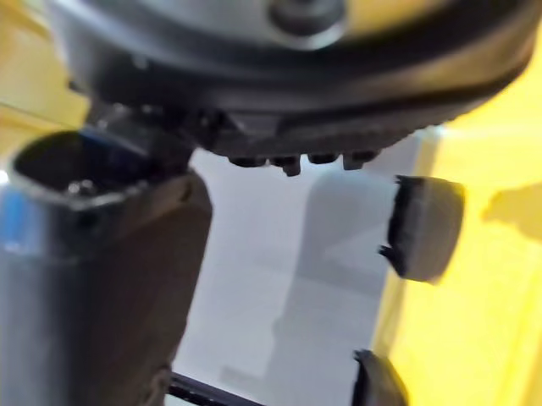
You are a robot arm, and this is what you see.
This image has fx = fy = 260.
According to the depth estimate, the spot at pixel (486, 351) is 18.0 centimeters from the camera.
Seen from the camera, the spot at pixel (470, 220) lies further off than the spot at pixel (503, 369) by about 9.1 centimeters.
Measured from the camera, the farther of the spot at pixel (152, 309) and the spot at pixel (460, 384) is the spot at pixel (460, 384).
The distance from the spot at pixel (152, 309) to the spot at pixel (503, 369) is 20.8 centimeters.
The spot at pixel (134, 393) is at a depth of 7.8 centimeters.
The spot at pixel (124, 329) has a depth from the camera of 6.3 centimeters.
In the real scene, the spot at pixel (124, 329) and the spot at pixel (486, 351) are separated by 22.9 centimeters, point to point.
